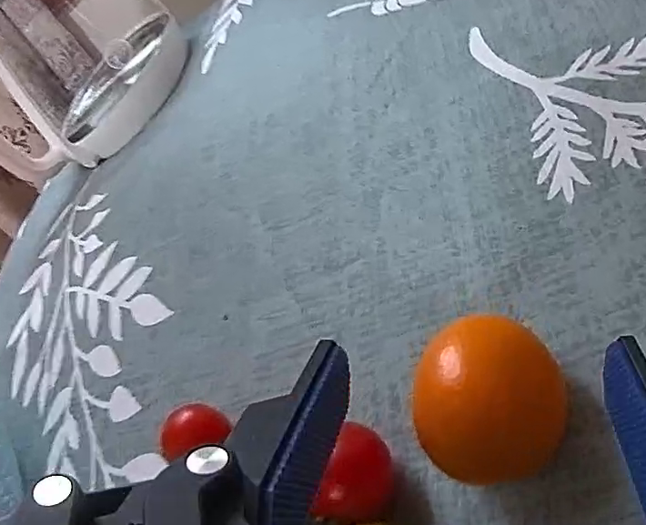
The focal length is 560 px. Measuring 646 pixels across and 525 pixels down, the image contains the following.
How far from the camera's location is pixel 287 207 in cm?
24.6

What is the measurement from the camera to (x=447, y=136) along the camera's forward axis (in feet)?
0.676

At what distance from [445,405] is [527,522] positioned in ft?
0.128

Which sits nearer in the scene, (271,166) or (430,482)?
(430,482)

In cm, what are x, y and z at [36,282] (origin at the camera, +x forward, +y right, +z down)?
(39.9, -22.8, 2.0)

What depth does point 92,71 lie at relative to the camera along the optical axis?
1.460 ft

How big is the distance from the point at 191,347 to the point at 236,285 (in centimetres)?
3.4

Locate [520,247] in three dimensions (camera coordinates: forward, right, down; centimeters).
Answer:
(16.1, 5.9, -0.4)

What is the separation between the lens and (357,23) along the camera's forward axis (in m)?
0.299

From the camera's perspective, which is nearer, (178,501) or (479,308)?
(178,501)

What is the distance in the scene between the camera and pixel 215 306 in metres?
0.243

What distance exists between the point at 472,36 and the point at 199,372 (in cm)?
18.7

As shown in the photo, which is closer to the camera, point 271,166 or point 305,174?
point 305,174

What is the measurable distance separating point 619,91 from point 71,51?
1.410ft

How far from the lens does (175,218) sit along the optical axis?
12.09 inches

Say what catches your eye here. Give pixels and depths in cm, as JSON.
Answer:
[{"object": "loose orange", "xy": [489, 398], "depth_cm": 11.5}]

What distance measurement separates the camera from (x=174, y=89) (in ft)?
1.448

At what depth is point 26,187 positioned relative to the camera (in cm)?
79.0
